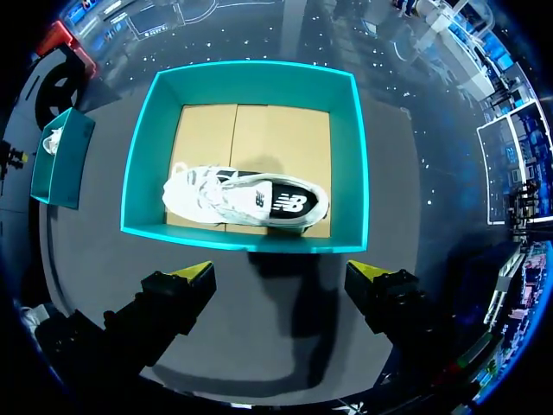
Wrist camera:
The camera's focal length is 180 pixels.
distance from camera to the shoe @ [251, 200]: 0.262 m
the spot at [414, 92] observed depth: 0.439 m
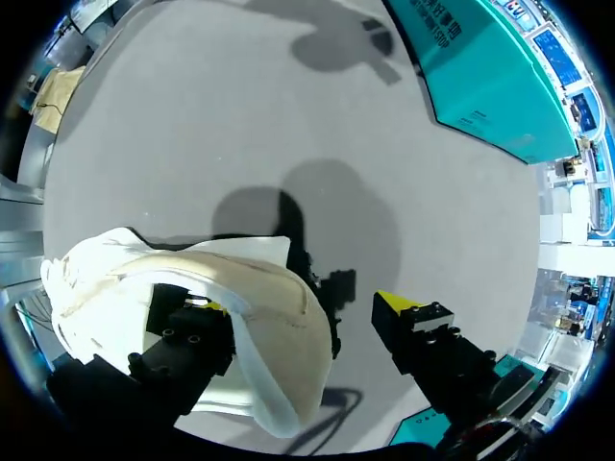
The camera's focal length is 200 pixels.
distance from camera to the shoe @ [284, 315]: 0.070 m
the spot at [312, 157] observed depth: 0.159 m
